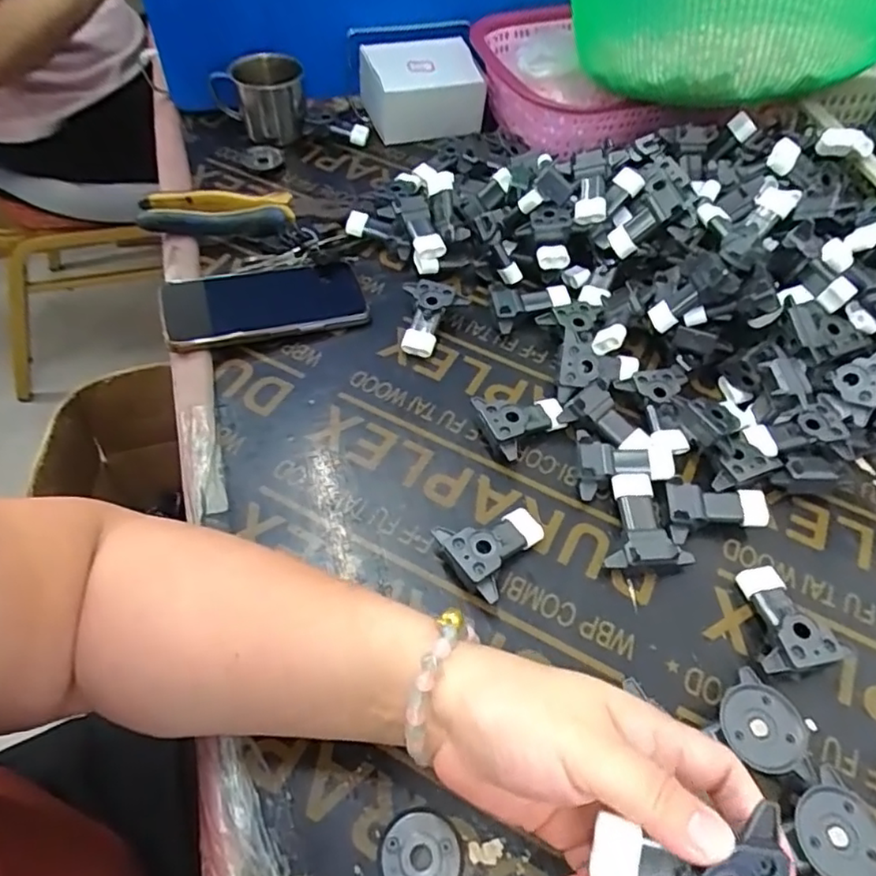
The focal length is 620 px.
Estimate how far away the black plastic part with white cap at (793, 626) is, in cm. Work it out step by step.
Opposite edges: (770, 565), (802, 673)
Physical size ≈ 6.9 cm
Size in the image = sqrt((802 - 770)^2 + (673 - 565)^2) = 113 px
Distance from the camera = focal length * physical size / size in the image = 620 * 6.9 / 113 = 37.9 cm
